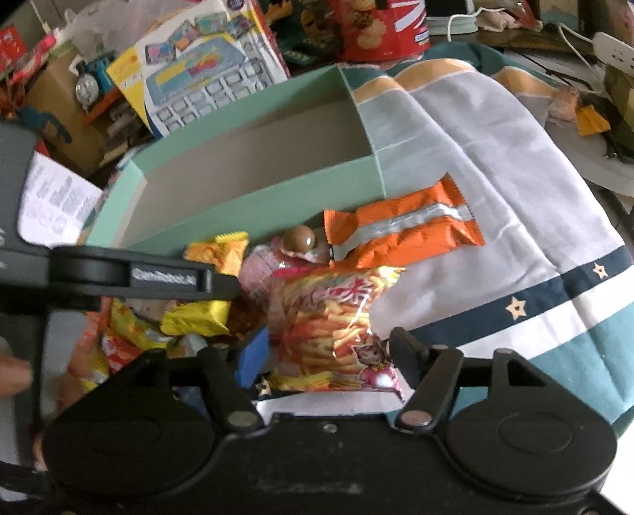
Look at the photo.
The camera sees the surface at column 369, row 480 at a depth of 3.9 centimeters.
A straight line from the surface at column 449, row 228 to the surface at column 415, row 205 would be 3.2 centimeters long.
From the lens, the surface at column 415, row 205 is about 21.3 centimeters away.
From the look of it, the surface at column 419, row 251 is 20.3 centimeters from the camera.
